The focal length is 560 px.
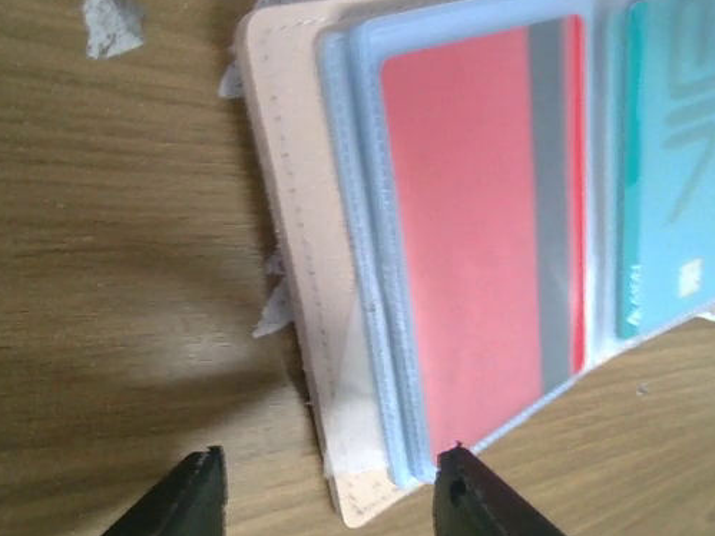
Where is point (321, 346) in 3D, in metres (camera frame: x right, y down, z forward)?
(-0.007, 0.015, 0.105)

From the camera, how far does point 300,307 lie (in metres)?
0.10

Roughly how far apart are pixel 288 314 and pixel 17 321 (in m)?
0.04

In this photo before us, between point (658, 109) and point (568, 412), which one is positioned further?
point (568, 412)

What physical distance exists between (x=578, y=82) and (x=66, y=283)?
106 mm

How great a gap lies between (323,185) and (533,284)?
0.192 feet

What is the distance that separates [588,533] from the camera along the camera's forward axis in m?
0.19

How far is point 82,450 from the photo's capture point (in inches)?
3.47

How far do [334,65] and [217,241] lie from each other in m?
0.03

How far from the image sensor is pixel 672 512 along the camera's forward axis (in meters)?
0.23

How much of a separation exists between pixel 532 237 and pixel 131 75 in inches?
3.37

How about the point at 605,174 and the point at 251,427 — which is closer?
the point at 251,427

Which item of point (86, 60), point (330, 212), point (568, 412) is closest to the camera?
point (86, 60)

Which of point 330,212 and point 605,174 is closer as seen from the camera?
point 330,212

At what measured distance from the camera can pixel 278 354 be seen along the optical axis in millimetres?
106

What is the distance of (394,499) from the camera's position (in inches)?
5.06

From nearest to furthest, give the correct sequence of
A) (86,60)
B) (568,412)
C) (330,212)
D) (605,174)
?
(86,60) < (330,212) < (605,174) < (568,412)

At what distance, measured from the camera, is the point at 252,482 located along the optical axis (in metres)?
0.11

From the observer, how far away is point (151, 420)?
3.70 inches

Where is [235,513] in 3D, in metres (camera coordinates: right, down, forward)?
(-0.024, 0.049, 0.108)

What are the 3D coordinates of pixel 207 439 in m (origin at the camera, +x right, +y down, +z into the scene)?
(-0.028, 0.032, 0.101)

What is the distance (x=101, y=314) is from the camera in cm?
8.6

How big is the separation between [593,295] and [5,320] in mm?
129
